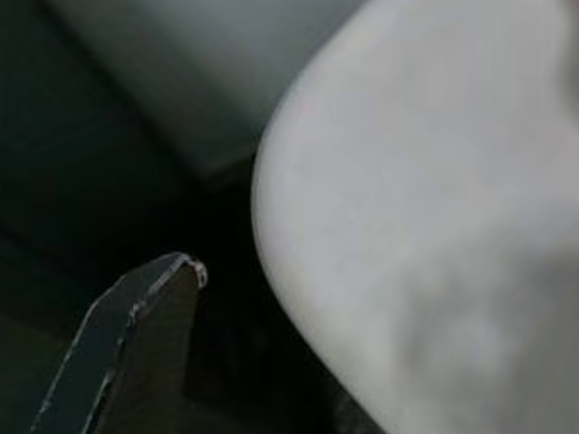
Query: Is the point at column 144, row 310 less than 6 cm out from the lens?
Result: No
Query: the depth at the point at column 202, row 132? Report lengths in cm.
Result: 93.3 cm
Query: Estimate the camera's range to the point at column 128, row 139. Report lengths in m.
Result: 0.827 m
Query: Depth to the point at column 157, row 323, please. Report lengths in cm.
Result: 9.2 cm
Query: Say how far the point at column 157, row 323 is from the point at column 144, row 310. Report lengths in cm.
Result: 0.4 cm
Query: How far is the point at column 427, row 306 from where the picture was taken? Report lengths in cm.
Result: 35.5 cm
